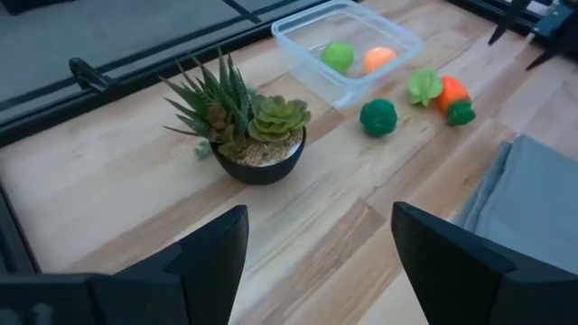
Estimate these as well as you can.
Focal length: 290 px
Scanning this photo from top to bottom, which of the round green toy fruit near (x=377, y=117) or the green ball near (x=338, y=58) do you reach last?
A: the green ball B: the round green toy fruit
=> B
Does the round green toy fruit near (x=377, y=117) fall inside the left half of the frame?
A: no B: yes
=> A
